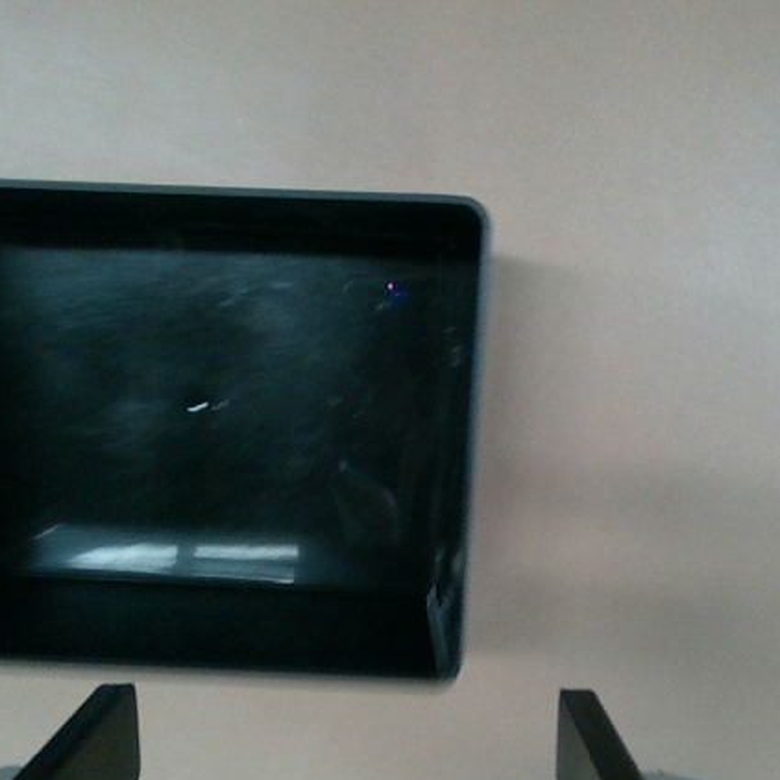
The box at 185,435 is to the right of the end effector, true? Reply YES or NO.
NO

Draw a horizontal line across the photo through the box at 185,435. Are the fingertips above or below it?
Below

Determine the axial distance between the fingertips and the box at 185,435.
Approximately 11.2 in

